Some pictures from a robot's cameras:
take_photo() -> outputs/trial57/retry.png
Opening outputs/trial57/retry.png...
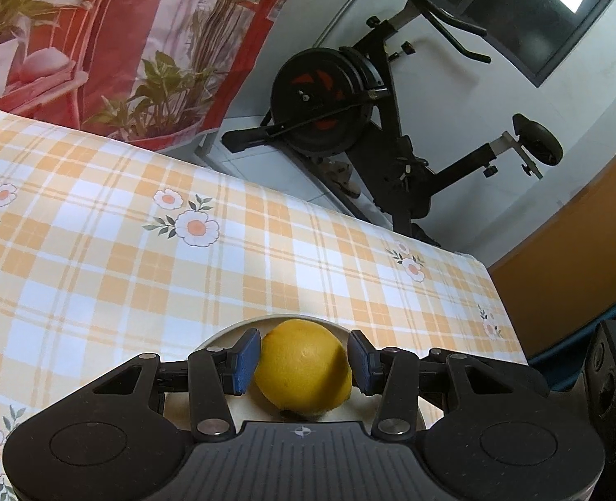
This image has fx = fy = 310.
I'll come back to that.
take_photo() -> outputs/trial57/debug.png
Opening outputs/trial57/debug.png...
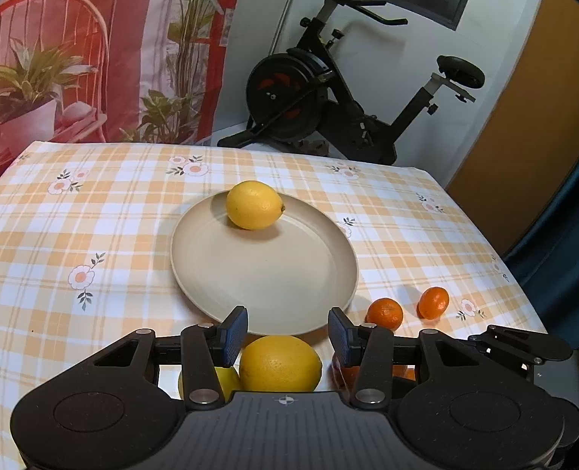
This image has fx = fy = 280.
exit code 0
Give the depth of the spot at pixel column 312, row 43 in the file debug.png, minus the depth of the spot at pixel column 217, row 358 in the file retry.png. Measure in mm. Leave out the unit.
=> 983
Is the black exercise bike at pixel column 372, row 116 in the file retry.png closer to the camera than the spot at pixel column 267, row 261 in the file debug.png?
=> no
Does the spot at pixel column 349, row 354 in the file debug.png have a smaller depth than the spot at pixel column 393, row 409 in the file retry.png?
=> no
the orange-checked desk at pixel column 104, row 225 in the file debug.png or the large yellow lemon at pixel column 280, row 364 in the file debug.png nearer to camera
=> large yellow lemon
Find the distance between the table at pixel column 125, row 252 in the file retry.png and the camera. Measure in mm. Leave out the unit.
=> 195
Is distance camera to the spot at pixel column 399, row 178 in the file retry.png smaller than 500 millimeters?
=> no
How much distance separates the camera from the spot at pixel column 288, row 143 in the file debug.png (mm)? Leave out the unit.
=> 1497
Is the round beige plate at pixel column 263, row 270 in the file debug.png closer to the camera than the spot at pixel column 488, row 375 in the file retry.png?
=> no
